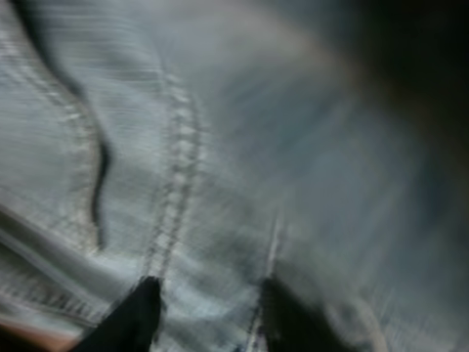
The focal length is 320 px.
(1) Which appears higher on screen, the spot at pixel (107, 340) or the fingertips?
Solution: The fingertips
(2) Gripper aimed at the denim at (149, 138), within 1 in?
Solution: No
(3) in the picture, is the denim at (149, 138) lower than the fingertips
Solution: No
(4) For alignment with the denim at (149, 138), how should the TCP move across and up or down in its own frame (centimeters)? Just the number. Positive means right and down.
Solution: (-2.6, -3.0)
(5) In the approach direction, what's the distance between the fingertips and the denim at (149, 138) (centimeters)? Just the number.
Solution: 5.5
